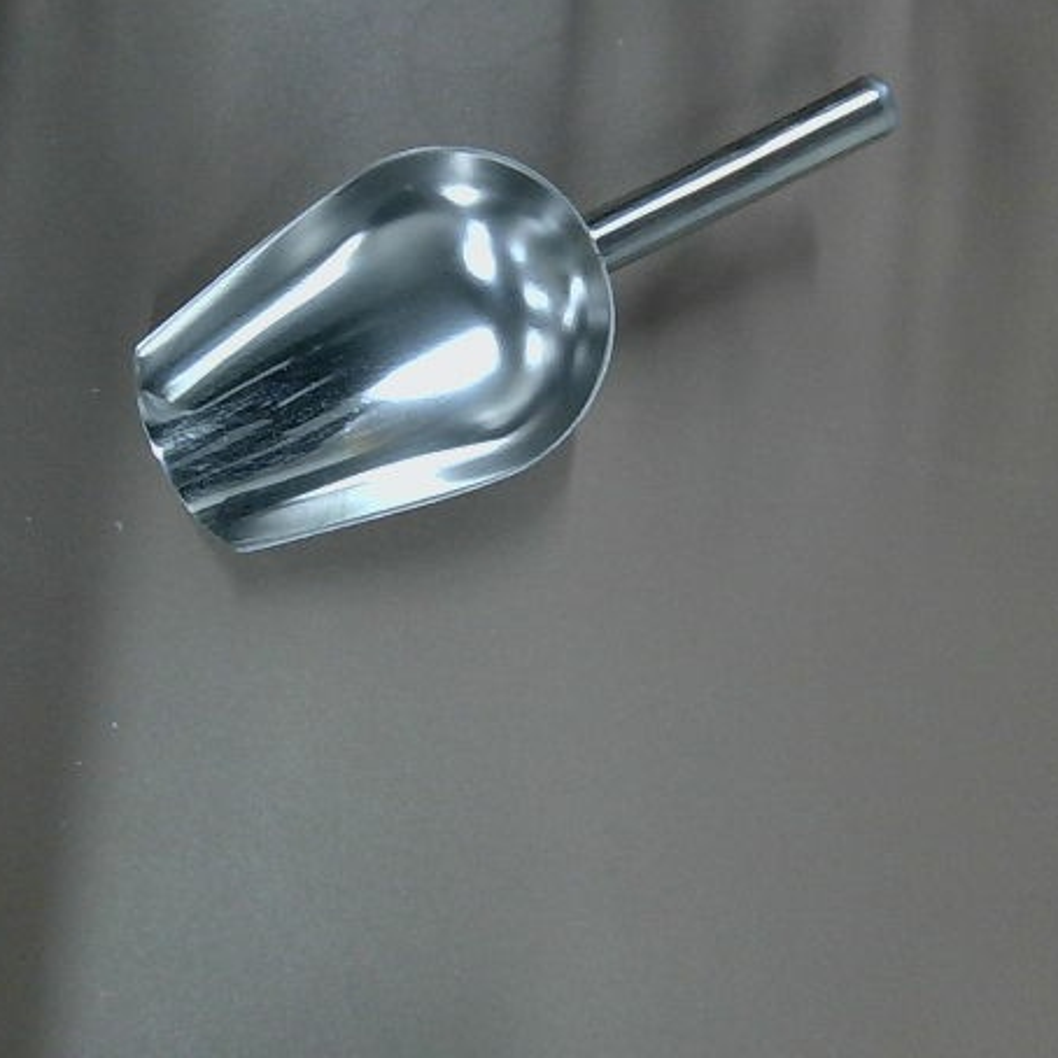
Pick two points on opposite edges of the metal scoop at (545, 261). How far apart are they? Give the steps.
True size: about 23.8 cm
Edges: (170, 482), (851, 81)
Size in pixels = sqrt((851 - 170)^2 + (482 - 81)^2) = 790 px
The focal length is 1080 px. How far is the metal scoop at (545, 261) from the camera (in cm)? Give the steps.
Distance from the camera = focal length * true size / size in pixels = 1080 * 23.8 / 790 = 32.5 cm
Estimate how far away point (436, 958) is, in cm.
35.6
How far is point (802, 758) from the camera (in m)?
0.368
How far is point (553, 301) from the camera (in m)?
0.325
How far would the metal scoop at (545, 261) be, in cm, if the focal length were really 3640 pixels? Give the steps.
Distance from the camera = focal length * true size / size in pixels = 3640 * 23.8 / 790 = 109.7 cm
